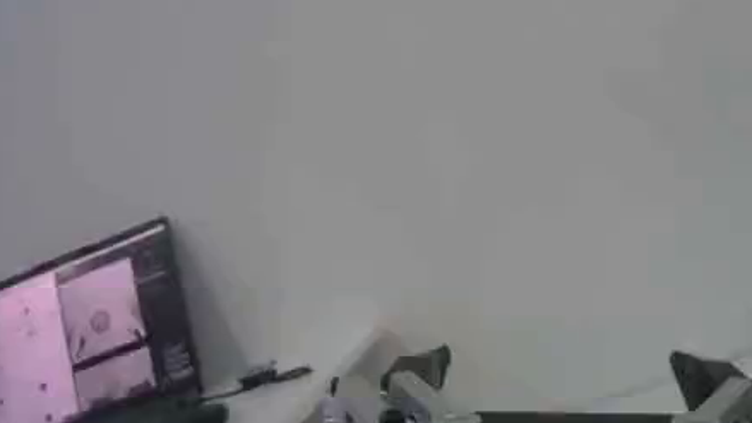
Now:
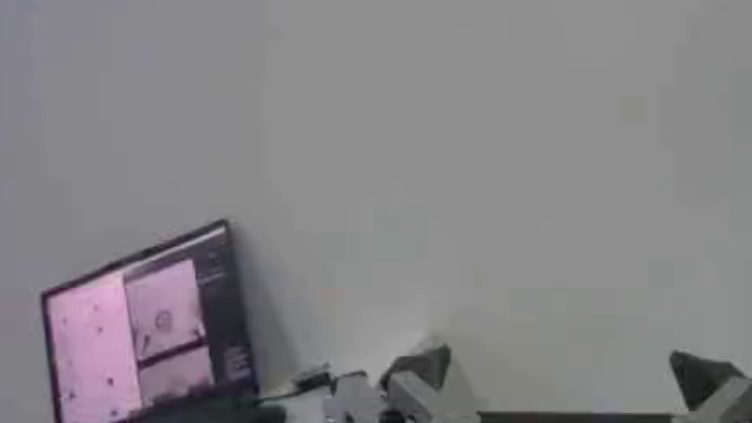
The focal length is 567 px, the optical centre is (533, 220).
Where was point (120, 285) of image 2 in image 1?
[53, 286]
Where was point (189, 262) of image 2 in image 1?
[126, 262]
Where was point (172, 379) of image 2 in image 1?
[110, 381]
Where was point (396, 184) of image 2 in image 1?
[340, 179]
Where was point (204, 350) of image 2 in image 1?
[144, 350]
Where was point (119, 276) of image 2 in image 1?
[51, 277]
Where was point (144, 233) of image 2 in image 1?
[78, 232]
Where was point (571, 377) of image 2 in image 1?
[517, 367]
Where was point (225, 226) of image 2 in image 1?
[164, 224]
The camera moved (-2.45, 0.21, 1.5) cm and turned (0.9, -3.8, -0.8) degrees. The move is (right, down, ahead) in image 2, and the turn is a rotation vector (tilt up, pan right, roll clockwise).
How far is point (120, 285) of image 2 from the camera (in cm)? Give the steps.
In image 1: (53, 286)
Lens distortion: small
Corrected for the turn = (53, 286) rotated by (-0.9, 3.8, 0.8) degrees = (113, 285)
Shift in x = 113 - 120 = -7 px, too small to triangulate
Depth ~ 85.7 cm
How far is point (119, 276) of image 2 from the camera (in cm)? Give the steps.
In image 1: (51, 277)
Lens distortion: small
Corrected for the turn = (51, 277) rotated by (-0.9, 3.8, 0.8) degrees = (111, 277)
Shift in x = 111 - 119 = -8 px, too small to triangulate
Depth ~ 86.0 cm
